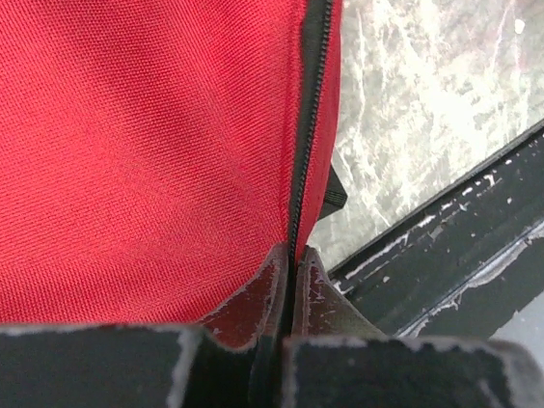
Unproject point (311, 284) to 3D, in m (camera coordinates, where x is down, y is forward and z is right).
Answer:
(0.020, 0.102, 0.010)

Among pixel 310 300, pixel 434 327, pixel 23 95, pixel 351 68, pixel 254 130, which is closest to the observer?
pixel 310 300

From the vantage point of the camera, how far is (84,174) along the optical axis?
0.174m

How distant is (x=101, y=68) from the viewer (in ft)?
0.551

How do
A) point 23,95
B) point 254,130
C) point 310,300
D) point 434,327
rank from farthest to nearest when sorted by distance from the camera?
point 434,327
point 254,130
point 23,95
point 310,300

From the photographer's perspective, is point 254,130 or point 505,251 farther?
point 505,251

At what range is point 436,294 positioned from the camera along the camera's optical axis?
0.968 ft

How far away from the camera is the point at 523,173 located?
303 millimetres

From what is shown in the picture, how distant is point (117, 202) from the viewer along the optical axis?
179 millimetres

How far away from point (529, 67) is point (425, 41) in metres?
0.093

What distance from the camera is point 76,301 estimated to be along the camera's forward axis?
7.16 inches

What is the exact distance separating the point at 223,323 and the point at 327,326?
20 millimetres

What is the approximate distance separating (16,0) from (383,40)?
7.73 inches

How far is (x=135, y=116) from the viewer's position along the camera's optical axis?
0.175 meters

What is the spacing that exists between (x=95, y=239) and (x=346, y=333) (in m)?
0.136

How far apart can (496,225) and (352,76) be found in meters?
0.160

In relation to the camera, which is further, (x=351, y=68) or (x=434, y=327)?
(x=434, y=327)

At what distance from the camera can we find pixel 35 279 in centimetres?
17.5

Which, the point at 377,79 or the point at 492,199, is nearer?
the point at 377,79

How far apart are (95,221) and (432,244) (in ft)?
0.721

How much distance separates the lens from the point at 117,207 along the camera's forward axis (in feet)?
0.588

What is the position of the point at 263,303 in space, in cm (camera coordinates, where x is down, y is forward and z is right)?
(2.2, 9.2, -0.2)

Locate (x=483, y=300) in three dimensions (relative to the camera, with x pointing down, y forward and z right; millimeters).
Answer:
(74, 303, 163)
